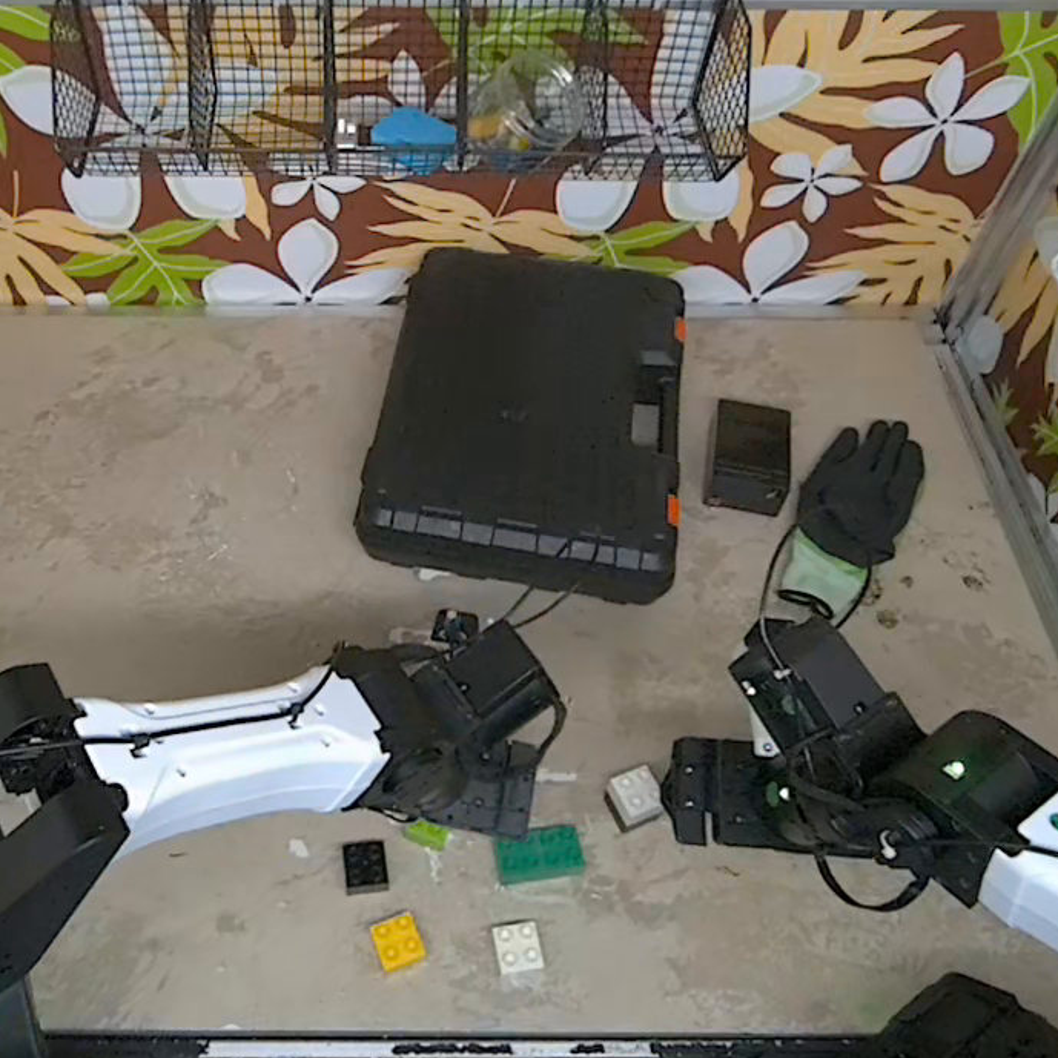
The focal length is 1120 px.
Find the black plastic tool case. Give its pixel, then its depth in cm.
(529, 395), 108.5 cm
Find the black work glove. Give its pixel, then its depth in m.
(853, 504), 1.055 m
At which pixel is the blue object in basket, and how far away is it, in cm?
(415, 140), 95.5 cm
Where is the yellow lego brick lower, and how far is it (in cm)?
(398, 940), 81.2 cm
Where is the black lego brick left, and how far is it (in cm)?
(364, 866), 84.5 cm
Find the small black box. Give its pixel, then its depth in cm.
(748, 470), 104.9 cm
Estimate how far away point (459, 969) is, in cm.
81.9
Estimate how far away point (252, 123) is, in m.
1.109
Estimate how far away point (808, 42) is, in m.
1.010
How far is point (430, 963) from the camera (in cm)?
81.5
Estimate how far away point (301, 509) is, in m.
1.068
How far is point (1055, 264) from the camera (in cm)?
86.0
